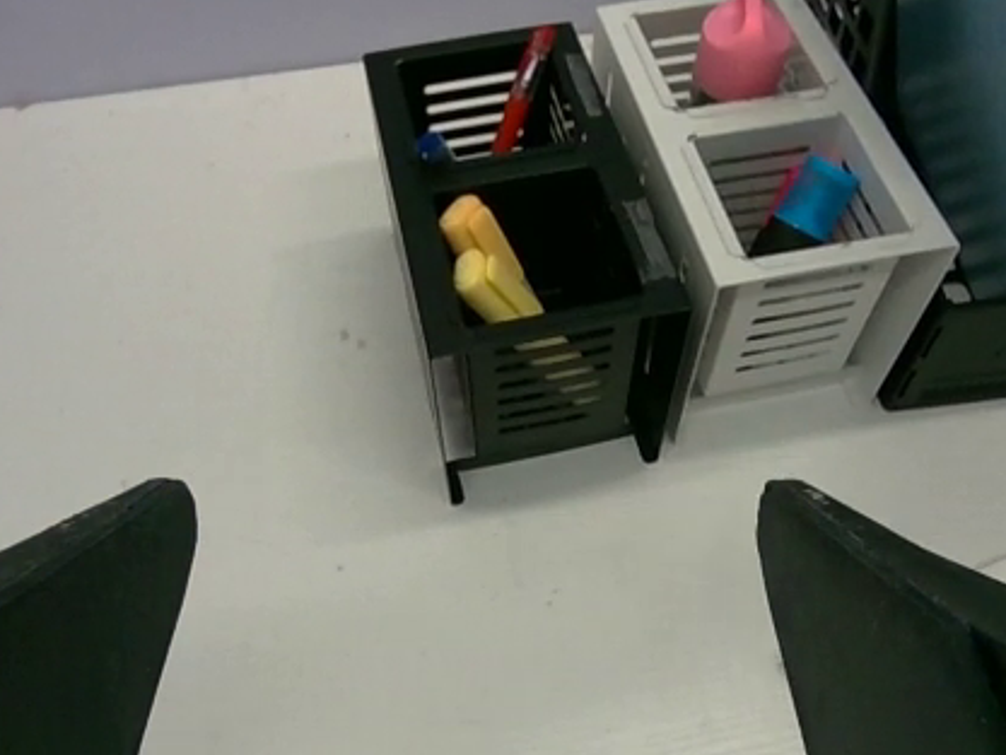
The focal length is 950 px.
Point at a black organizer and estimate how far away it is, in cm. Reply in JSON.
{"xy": [577, 377], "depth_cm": 41.5}
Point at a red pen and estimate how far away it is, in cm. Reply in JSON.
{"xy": [534, 59], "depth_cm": 45.4}
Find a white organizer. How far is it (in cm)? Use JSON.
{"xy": [828, 312], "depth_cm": 42.3}
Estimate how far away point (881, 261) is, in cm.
38.6
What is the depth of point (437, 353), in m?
0.362
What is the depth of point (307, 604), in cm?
44.2
